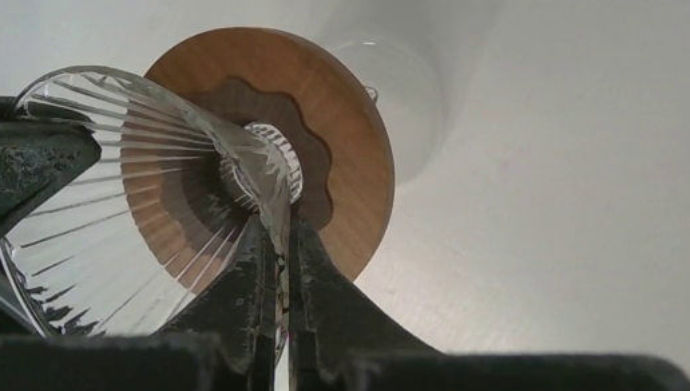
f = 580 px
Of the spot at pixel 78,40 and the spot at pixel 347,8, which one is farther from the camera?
The spot at pixel 78,40

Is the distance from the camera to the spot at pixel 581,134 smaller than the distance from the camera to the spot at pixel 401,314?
Yes

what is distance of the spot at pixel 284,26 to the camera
Roughly 0.317 m

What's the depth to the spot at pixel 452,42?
Roughly 0.294 m

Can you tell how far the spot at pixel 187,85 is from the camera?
Roughly 0.183 m

